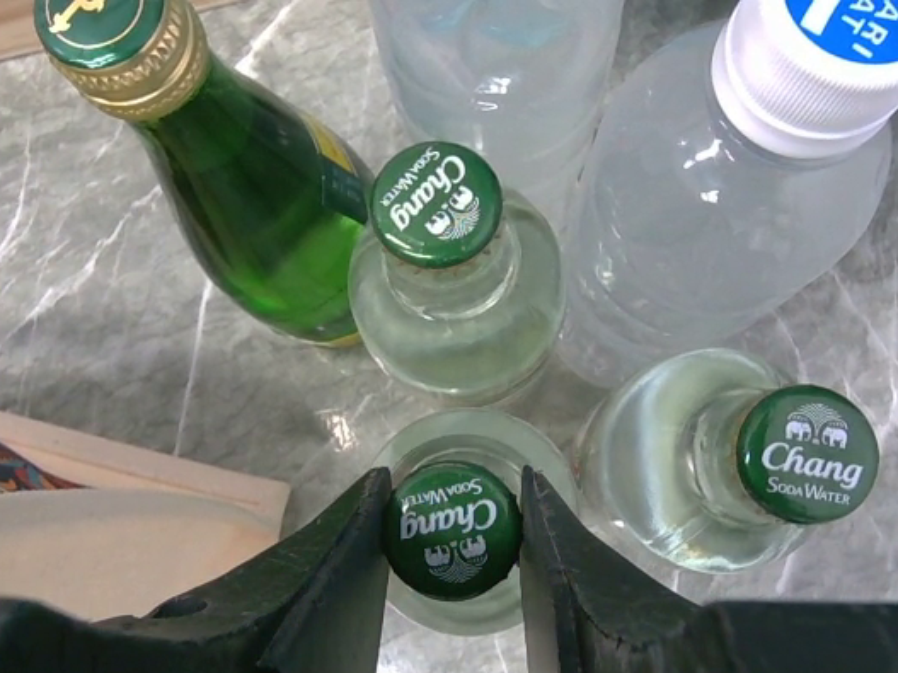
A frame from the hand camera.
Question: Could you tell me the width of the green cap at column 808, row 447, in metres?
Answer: 0.026 metres or so.

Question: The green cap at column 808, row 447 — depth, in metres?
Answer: The depth is 0.125 metres.

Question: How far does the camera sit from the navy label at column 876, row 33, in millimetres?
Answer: I'd estimate 92 millimetres.

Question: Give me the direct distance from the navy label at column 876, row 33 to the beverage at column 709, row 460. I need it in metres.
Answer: ~0.081 metres

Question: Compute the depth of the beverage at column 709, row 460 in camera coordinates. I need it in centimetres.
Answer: Estimated at 14.2 centimetres.

